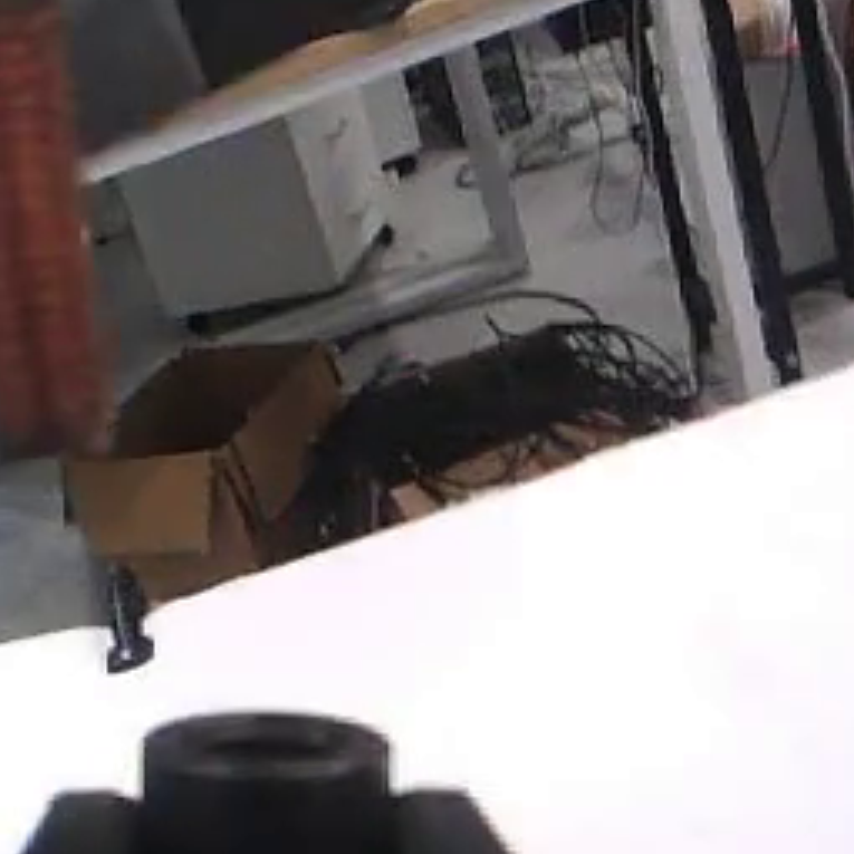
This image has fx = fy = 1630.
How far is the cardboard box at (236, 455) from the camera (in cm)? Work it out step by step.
Actual size ≈ 36.3 cm
Opposite edges: (72, 514), (327, 423)
Size in the image = √((327 − 72)² + (514 − 423)²) = 271 px
Depth = focal length × actual size ÷ size in the image = 1630 × 36.3 ÷ 271 = 218.3 cm
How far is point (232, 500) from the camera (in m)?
2.05
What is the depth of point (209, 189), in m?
2.99
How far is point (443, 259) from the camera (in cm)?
301.7
